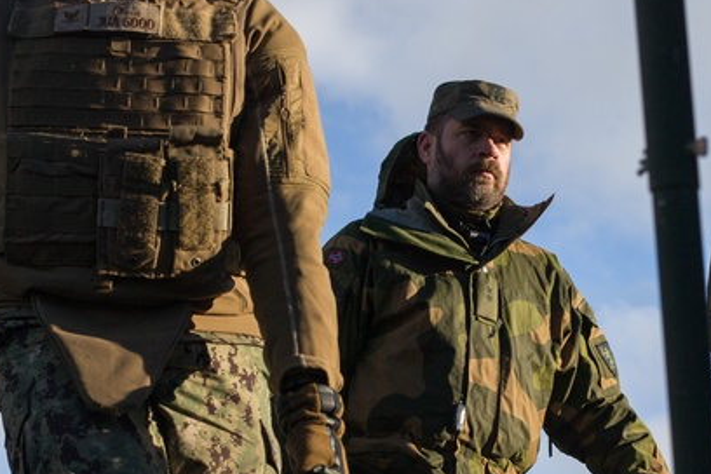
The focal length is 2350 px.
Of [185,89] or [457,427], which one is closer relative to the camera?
[185,89]

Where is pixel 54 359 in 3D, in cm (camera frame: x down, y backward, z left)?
(29, -553, 70)

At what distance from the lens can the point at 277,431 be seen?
5737mm

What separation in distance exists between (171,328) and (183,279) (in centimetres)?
14

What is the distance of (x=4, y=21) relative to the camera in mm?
5923

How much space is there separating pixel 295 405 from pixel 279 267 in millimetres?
374

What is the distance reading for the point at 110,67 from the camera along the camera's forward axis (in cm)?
583

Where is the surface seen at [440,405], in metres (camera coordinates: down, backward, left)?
(0.54, -7.57, -0.27)

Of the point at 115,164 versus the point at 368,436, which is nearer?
the point at 115,164

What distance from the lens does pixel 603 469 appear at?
8117 mm

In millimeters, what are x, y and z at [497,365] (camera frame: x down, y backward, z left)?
(423, -7736, -468)

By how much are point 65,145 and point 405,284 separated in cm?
216

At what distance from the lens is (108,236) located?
5685 mm

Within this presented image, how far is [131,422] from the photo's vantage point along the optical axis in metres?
5.45

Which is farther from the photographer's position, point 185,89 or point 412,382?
point 412,382

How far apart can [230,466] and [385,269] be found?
213 cm

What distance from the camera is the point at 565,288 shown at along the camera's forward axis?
8239mm

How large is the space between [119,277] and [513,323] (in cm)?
244

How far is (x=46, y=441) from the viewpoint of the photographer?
537 centimetres

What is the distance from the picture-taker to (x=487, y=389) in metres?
7.67

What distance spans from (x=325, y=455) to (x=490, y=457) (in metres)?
2.36
